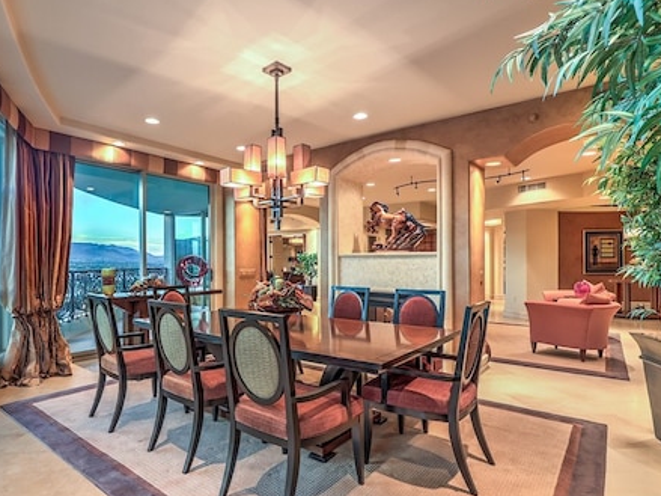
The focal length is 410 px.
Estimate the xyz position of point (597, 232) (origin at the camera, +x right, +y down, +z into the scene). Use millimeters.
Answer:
(5900, -329, 10034)

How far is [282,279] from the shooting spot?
314cm

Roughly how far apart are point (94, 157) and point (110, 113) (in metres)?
0.89

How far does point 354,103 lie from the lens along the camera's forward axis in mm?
4099

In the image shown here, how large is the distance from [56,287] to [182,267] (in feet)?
4.99

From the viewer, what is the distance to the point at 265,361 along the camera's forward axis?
199 cm

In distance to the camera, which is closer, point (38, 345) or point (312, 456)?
point (312, 456)

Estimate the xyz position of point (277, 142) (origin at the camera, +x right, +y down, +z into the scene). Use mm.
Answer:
(-461, -881, 3391)

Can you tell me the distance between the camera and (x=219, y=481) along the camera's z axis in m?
2.23

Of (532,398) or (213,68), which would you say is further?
(532,398)

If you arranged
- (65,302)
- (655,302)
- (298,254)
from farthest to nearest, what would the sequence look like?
(298,254)
(655,302)
(65,302)

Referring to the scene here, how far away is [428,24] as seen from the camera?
2796mm

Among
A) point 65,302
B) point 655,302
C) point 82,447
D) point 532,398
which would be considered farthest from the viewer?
point 655,302

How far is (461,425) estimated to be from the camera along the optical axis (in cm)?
323

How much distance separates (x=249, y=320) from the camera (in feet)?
6.52

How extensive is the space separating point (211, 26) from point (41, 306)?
3468mm

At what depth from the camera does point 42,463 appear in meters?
2.30

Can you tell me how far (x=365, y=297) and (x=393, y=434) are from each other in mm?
1141

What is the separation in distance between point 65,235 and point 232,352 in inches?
137

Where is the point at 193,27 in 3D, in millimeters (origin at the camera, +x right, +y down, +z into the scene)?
(-912, -1443, 2600)

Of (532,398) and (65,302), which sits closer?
(532,398)

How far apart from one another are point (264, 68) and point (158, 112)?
1.51 m

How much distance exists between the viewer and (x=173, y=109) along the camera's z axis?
3995 mm
